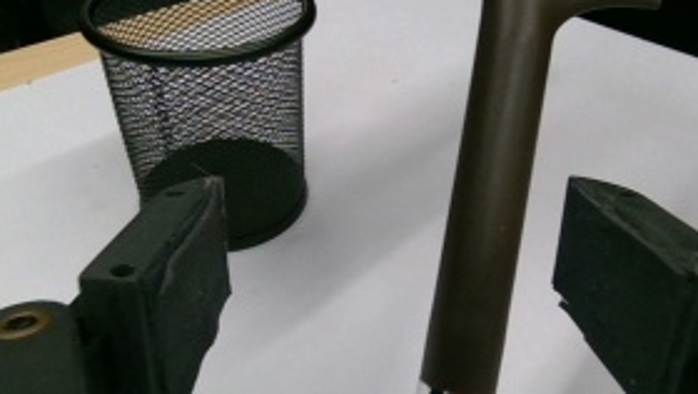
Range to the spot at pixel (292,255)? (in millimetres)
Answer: 249
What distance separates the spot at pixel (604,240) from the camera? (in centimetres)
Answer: 8.5
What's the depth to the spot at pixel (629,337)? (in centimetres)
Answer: 7.9
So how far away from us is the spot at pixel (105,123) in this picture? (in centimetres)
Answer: 32.4
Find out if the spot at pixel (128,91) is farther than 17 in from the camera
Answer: no
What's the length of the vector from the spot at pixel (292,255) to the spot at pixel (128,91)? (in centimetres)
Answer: 9.8
